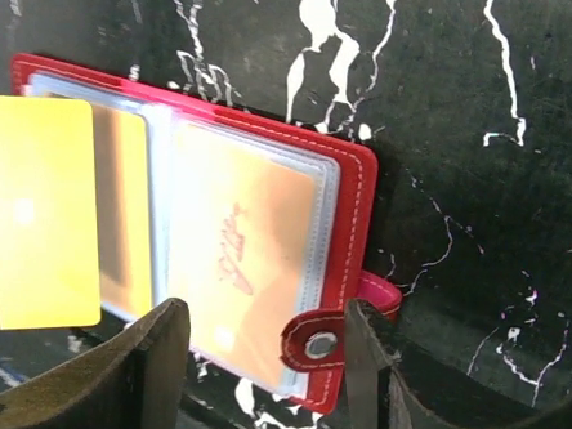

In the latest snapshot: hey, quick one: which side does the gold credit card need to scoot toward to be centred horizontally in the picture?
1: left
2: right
2

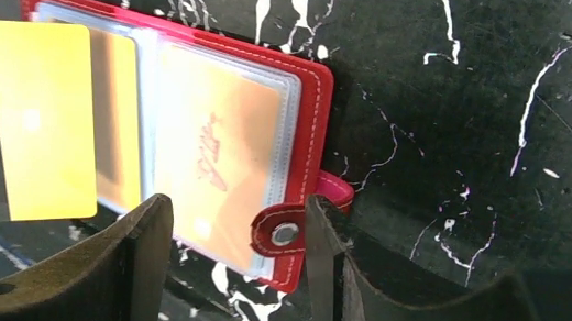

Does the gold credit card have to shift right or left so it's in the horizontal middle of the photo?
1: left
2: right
2

